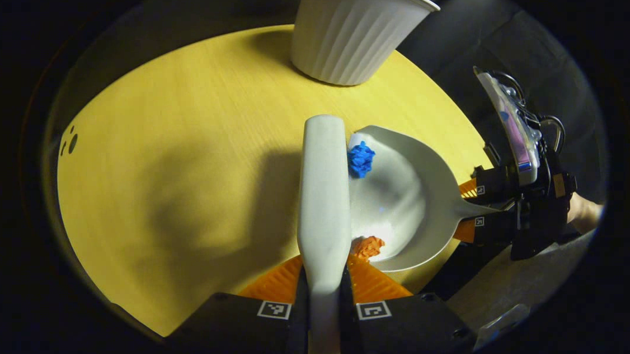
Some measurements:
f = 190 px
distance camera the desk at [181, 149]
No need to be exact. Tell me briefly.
0.20 m from the camera.
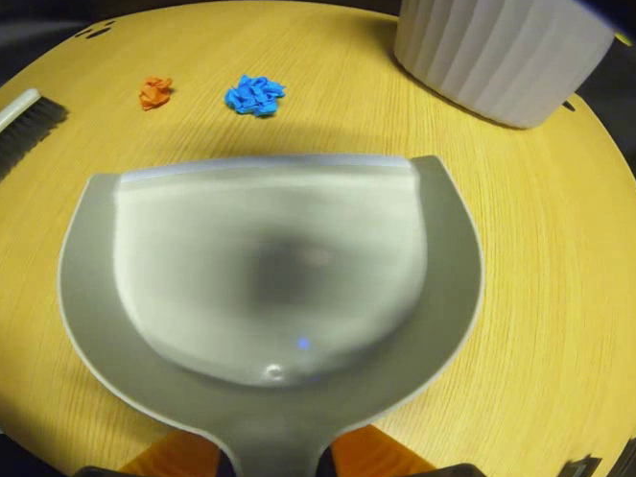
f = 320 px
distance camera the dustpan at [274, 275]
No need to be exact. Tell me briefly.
0.16 m from the camera.
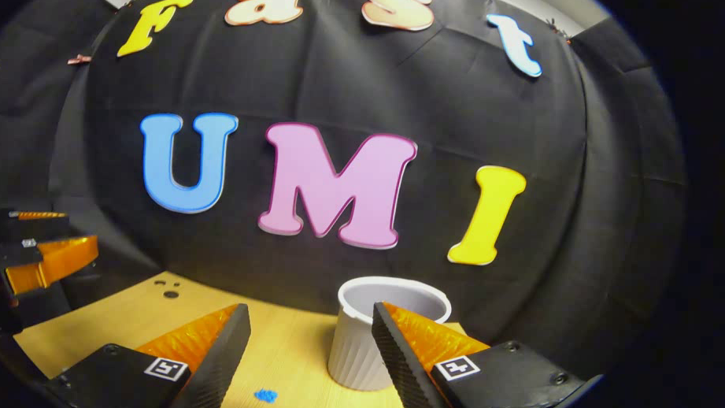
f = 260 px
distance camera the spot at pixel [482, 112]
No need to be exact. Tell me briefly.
0.58 m from the camera.
